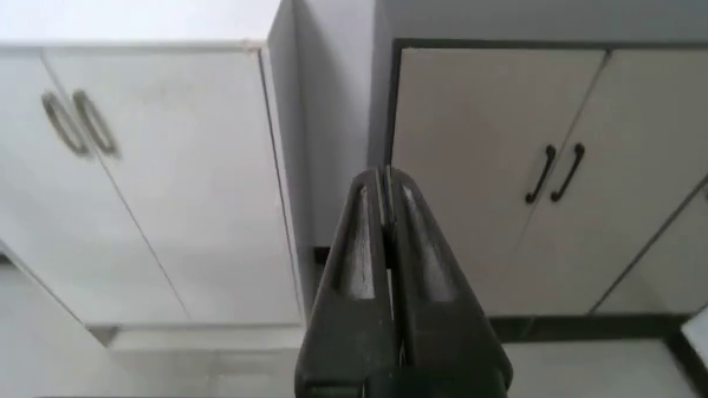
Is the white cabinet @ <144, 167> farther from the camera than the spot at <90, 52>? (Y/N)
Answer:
Y
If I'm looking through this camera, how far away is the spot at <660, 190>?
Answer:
0.83 m
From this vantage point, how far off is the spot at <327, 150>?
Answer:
1.07 m
